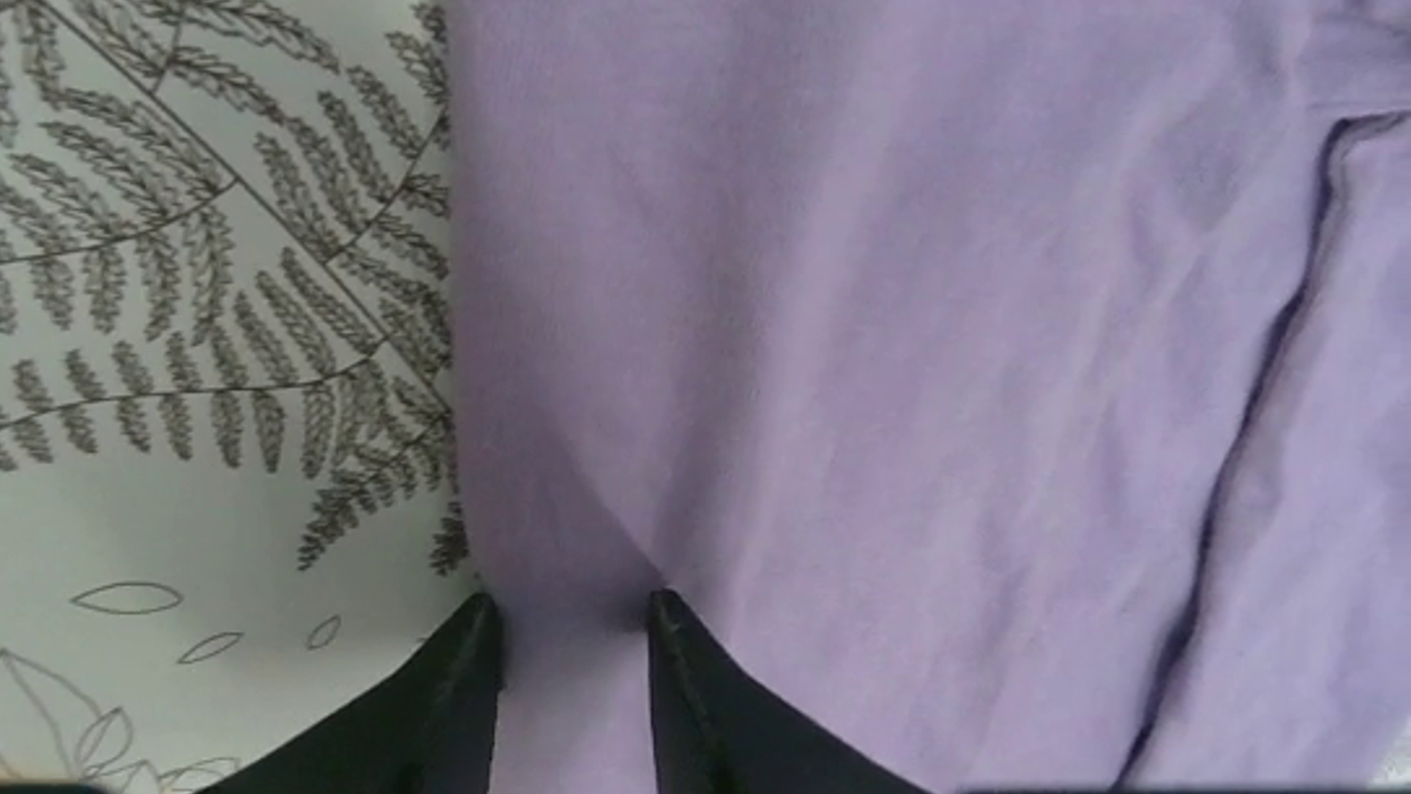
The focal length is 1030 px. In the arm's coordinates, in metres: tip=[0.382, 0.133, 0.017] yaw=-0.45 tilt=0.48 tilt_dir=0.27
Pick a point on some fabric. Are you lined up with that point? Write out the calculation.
Fabric: pixel (933, 272)
Where the gripper would land: (569, 609)
Gap right in the image ~ 0.050 m
Gap up in the image ~ 0.046 m
Image right, in the arm's axes = (cos(yaw), sin(yaw)) = (cos(-0.45), sin(-0.45)) = (0.900, -0.435)
Image up, in the arm's axes = (-sin(yaw), cos(yaw)) = (0.435, 0.900)
Move = gap right * image right + gap up * image up = 0.050 * (0.900, -0.435) + 0.046 * (0.435, 0.900) = (0.065, 0.020) m
New position = tip + move = (0.382, 0.133) + (0.065, 0.020) = (0.447, 0.153) m
Distance to move = sqrt(0.065**2 + 0.020**2) = 0.068 m
Lined up (within 0.02 m)? 0.068 >= 0.02, so no
